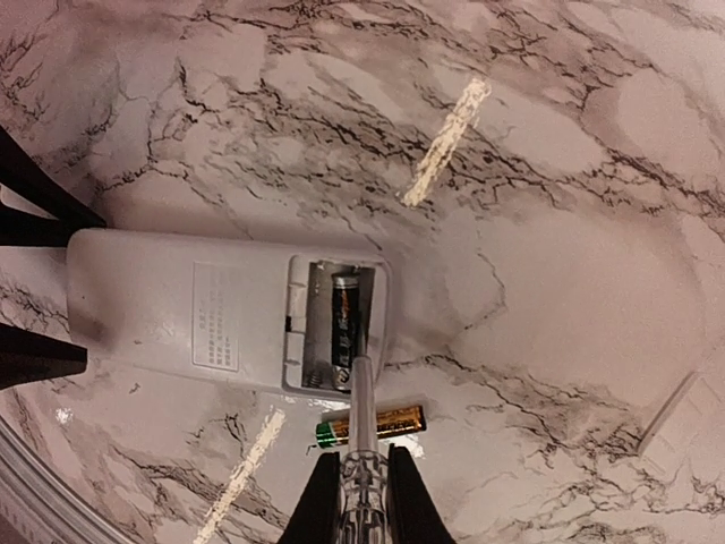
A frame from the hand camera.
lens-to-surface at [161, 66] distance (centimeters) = 14.3
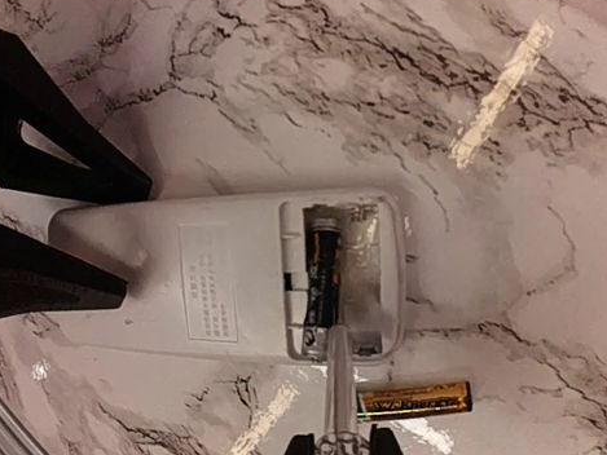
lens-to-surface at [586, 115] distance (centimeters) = 11.7
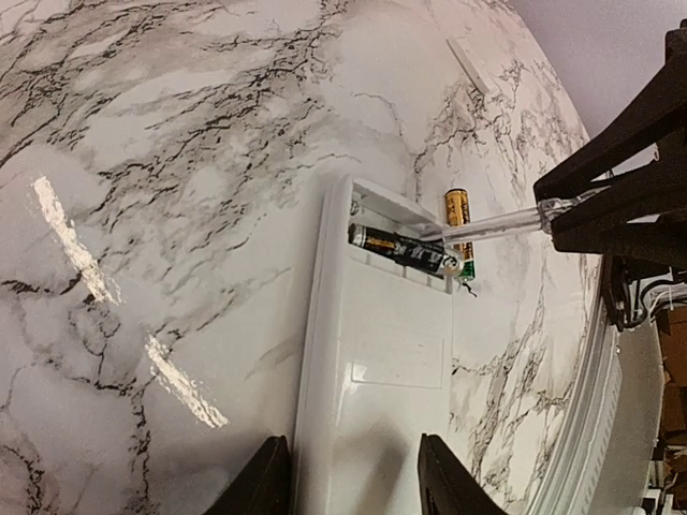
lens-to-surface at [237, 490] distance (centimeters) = 6.4
